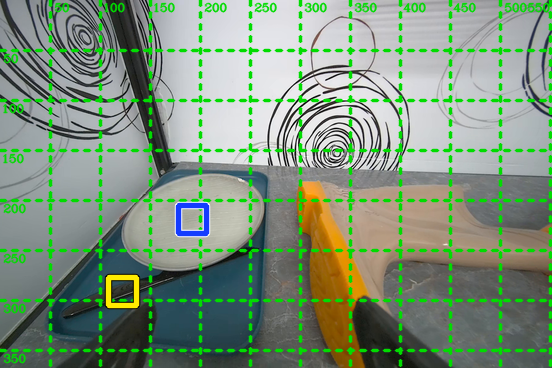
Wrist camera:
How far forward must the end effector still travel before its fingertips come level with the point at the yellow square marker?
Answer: 9.4 cm
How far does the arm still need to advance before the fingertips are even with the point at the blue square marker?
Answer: 19.2 cm
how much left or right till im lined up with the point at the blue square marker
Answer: 9.5 cm to the left
